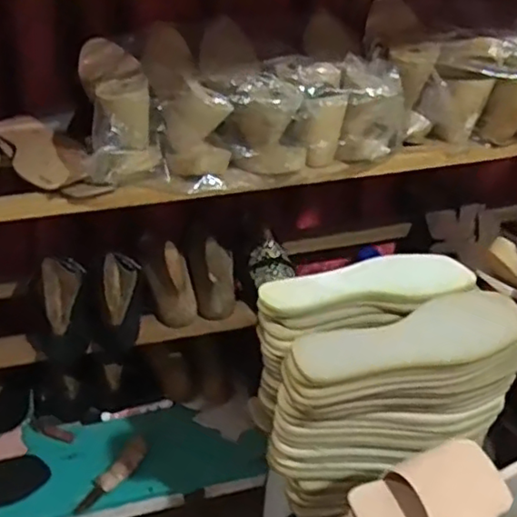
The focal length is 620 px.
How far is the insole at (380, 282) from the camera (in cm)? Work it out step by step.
Edges: (258, 291), (475, 276)
True span across the view ≈ 23.9 cm
Span in pixels = √((475 − 258)² + (291 − 276)²) = 218 px
Distance = focal length × true span / span in pixels = 620 × 23.9 / 218 = 68.0 cm
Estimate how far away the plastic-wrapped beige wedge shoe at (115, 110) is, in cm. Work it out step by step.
Edges: (106, 38), (119, 184)
True span across the view ≈ 18.0 cm
Span in pixels = √((119 − 106)² + (184 − 38)²) = 147 px
Distance = focal length × true span / span in pixels = 620 × 18.0 / 147 = 75.9 cm
